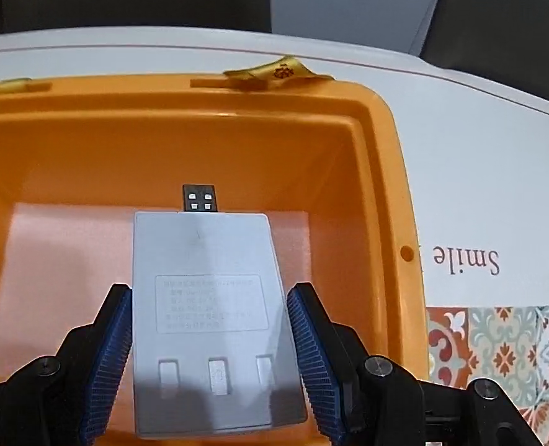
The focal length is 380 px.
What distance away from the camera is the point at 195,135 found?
0.210 metres

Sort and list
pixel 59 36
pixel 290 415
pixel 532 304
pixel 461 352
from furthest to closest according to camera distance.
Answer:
pixel 59 36 > pixel 532 304 > pixel 461 352 > pixel 290 415

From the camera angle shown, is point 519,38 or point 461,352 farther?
point 519,38

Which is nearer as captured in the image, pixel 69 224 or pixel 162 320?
pixel 162 320

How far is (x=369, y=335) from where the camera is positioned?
0.557 feet

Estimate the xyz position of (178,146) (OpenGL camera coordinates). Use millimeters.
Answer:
(-56, 45, -219)

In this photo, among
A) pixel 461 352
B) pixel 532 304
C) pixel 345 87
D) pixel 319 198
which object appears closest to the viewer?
pixel 345 87

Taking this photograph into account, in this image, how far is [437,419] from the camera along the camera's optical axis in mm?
72

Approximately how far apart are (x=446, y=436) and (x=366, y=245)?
118mm

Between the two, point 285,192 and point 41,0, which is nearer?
point 285,192

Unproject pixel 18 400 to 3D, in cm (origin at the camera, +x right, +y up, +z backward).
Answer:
(-4.8, -3.6, -5.6)

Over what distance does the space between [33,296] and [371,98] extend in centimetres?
28.1

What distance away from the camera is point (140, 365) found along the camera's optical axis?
10.0cm

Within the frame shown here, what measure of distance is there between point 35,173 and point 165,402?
0.217 m

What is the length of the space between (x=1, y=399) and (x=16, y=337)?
244 mm

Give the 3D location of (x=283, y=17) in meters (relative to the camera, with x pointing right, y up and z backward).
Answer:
(0.036, 0.477, -0.807)

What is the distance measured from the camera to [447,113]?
15.69 inches

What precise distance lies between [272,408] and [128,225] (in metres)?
0.227

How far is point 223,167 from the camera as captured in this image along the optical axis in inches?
9.53

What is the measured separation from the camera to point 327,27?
2.762ft

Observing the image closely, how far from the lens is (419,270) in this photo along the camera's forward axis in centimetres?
16.2

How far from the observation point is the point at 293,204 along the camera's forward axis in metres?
0.294

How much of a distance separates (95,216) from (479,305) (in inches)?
13.71
